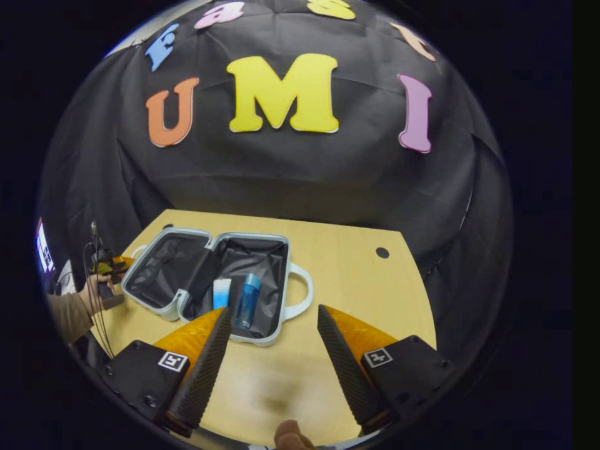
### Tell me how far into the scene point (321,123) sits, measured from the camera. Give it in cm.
59.2 centimetres

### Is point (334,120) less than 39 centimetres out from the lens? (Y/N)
N

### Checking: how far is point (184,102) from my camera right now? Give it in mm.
553 millimetres

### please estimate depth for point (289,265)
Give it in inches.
19.9 inches

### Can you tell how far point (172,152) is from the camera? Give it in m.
0.679 metres

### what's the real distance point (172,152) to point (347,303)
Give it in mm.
886 millimetres

